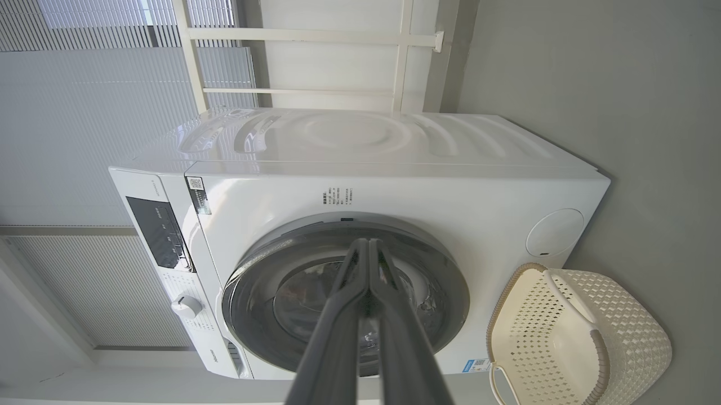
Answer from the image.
**How far off is the spot at pixel (154, 320) from whoever took this picture (cm)? Roughly is fine. Spell it out.**
One hundred sixty-five centimetres.

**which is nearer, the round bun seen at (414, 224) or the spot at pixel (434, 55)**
No round bun in this image.

